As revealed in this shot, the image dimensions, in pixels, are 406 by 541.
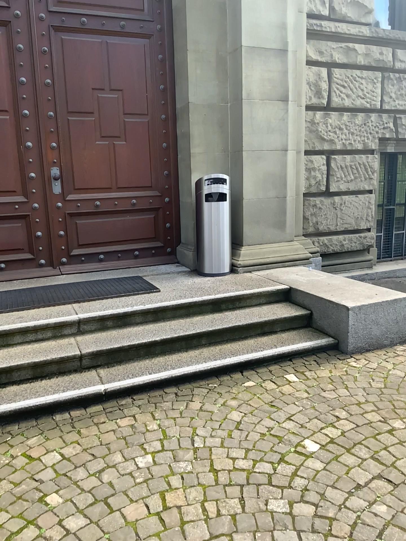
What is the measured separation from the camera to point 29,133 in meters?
4.54

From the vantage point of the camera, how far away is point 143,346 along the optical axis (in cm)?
349

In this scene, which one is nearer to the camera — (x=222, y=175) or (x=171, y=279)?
(x=171, y=279)

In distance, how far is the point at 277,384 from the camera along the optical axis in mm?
3100

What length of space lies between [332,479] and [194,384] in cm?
121

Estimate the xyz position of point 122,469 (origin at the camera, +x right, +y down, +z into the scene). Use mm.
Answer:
(-400, 1029, 2268)

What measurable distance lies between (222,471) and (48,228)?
336 centimetres

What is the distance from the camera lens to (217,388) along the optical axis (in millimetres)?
3062

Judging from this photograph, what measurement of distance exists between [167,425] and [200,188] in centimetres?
270

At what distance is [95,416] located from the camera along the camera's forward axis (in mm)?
2766

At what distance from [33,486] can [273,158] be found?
3.90m

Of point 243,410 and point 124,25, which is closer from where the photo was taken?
point 243,410

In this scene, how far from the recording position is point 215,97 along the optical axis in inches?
190

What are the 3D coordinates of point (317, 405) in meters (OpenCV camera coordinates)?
(0.72, 0.88, 2.81)

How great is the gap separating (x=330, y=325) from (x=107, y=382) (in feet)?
6.23

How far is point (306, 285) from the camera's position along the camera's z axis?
162 inches

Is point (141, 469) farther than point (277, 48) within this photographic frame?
No

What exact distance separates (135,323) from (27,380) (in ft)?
3.10

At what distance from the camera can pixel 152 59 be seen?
493 centimetres

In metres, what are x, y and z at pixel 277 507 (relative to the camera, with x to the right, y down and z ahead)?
(0.33, 1.07, 1.98)

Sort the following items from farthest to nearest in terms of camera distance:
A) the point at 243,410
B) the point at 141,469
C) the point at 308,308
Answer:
the point at 308,308, the point at 243,410, the point at 141,469

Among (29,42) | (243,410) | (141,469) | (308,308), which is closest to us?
(141,469)

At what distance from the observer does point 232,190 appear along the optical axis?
4.92 meters
